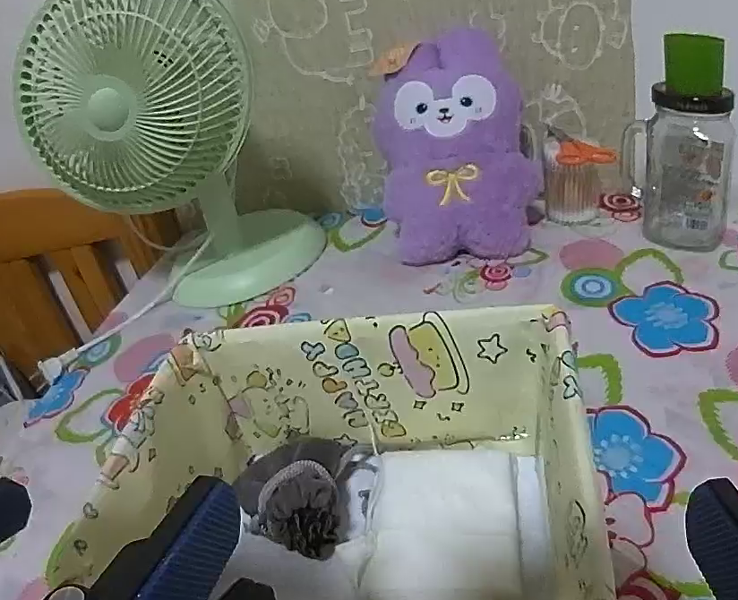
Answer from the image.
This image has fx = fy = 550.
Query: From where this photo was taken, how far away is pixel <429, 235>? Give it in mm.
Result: 470
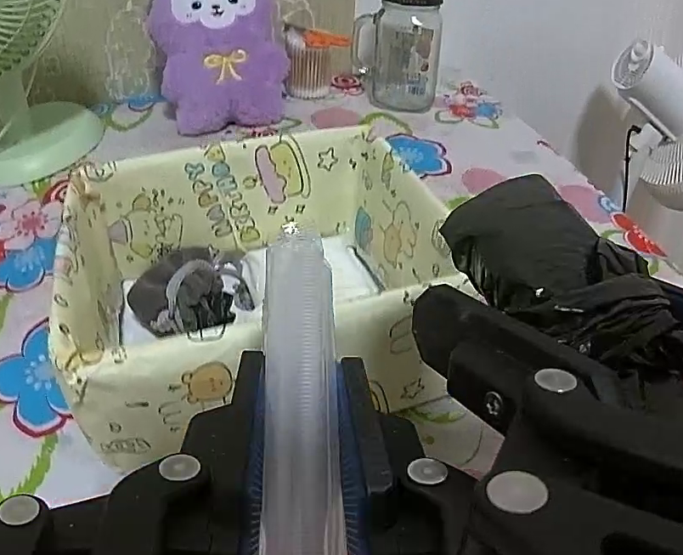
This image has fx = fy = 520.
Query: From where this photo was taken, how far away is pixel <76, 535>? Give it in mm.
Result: 65
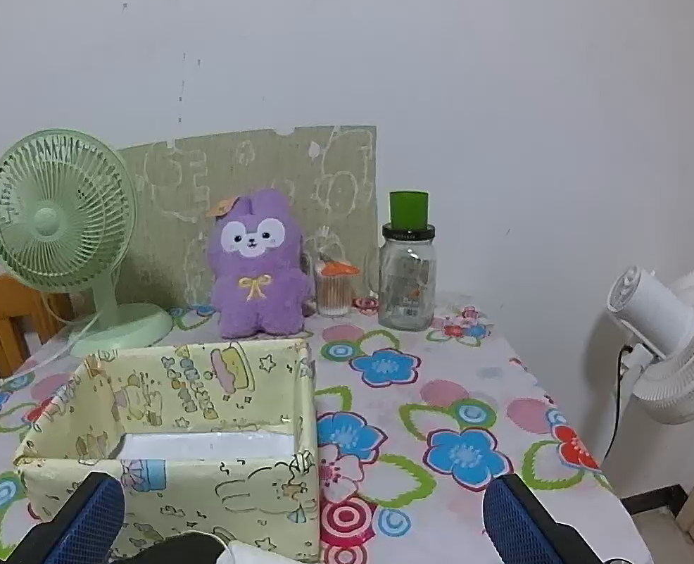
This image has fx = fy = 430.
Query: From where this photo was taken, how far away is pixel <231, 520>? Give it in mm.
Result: 221
